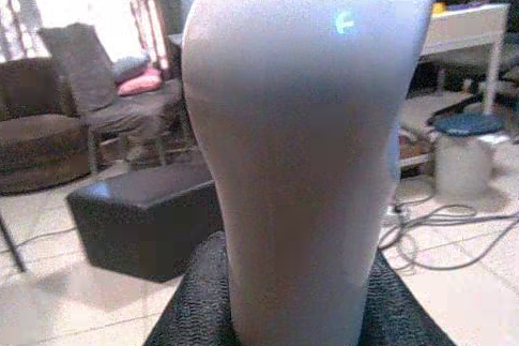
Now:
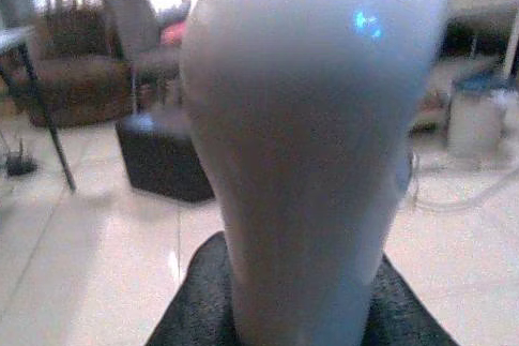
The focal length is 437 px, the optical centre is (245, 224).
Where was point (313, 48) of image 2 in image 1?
moved
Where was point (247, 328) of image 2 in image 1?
on the gripper
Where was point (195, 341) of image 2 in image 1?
on the gripper
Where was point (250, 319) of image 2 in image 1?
on the gripper
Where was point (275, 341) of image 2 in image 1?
on the gripper
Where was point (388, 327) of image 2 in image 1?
on the gripper
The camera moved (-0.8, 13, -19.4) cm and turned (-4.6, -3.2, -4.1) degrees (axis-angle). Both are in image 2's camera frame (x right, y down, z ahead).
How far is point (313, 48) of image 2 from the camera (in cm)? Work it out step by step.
Match in image 1: it moved, so can't triangulate
Estimated depth: about 5.9 cm
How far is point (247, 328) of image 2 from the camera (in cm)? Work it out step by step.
Match in image 1: it moves with the camera, so can't triangulate
Estimated depth: about 6.0 cm
